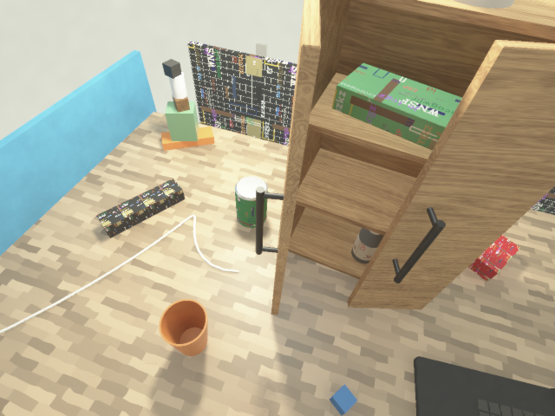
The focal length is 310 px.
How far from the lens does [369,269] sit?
51.9 cm

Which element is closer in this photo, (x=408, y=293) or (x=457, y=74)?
(x=457, y=74)

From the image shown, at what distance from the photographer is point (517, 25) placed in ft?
0.935

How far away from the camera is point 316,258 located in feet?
2.297

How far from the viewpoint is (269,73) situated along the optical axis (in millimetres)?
1126

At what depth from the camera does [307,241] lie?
2.391ft

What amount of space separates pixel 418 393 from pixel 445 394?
4.7cm

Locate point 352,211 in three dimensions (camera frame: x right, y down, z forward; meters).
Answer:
(0.138, 0.007, 0.571)

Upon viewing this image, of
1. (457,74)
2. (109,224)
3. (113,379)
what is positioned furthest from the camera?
(109,224)

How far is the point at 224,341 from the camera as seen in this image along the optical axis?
58.5cm

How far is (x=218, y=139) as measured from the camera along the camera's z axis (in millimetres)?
964

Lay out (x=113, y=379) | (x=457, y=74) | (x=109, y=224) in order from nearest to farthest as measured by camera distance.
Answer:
(x=457, y=74), (x=113, y=379), (x=109, y=224)

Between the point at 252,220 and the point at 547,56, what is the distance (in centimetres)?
57.3

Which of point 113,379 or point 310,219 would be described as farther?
point 310,219

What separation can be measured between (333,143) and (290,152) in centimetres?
38.6

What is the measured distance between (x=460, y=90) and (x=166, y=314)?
597 millimetres

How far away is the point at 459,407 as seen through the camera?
52.8 centimetres

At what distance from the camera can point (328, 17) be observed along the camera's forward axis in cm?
38.0

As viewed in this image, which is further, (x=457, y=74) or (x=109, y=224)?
(x=109, y=224)

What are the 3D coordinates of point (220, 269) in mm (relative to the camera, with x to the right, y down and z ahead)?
(-123, 133, 676)

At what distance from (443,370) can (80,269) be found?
74.6 centimetres

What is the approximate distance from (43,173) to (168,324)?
48.5cm

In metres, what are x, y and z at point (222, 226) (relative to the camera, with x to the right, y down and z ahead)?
(-0.133, 0.045, 0.754)
